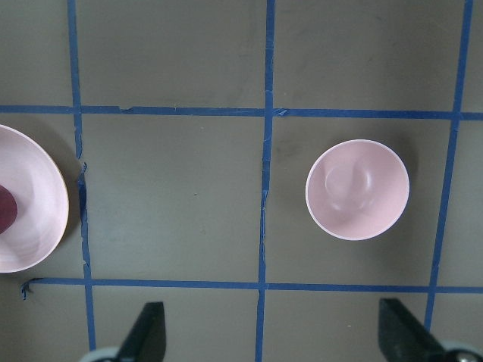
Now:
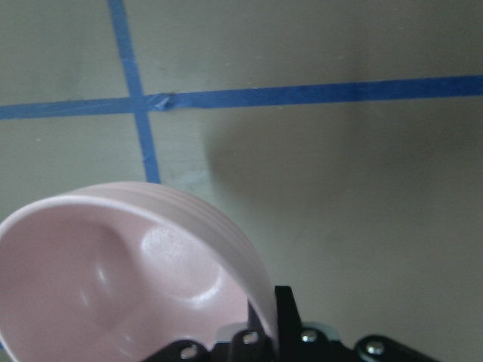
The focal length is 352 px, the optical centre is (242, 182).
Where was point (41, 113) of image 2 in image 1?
[209, 113]
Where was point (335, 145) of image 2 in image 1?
[361, 137]
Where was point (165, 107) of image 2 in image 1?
[283, 115]
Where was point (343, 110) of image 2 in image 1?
[366, 121]
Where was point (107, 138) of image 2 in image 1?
[246, 128]
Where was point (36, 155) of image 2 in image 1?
[197, 136]
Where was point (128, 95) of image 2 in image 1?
[264, 107]
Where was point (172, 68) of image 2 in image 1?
[290, 97]
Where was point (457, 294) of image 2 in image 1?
[410, 211]
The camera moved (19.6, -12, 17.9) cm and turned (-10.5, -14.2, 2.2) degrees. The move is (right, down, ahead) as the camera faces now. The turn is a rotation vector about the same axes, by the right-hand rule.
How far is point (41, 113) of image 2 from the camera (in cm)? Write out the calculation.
Same point in image 1: (209, 113)
Lens distortion: small
Corrected for the turn = (209, 113) rotated by (10.5, 14.2, -2.2) degrees = (293, 41)
Parallax in x = 293 - 41 = 252 px
Pixels from centre = 293 - 242 = 51 px
Depth = (focal length * move right - pixels from centre * move ahead) / parallax = (352 * 19.6 - 51 * 17.9) / 252 = (6899.2 - 912.9) / 252 = 5986.3 / 252 = 23.8 cm
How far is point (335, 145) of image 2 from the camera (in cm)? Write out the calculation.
Same point in image 1: (361, 137)
Lens distortion: small
Corrected for the turn = (361, 137) rotated by (10.5, 14.2, -2.2) degrees = (475, 51)
Parallax in x = 475 - 335 = 140 px
Pixels from centre = 475 - 242 = 233 px
Depth = (focal length * move right - pixels from centre * move ahead) / parallax = (352 * 19.6 - 233 * 17.9) / 140 = (6899.2 - 4170.7) / 140 = 2728.5 / 140 = 19.5 cm
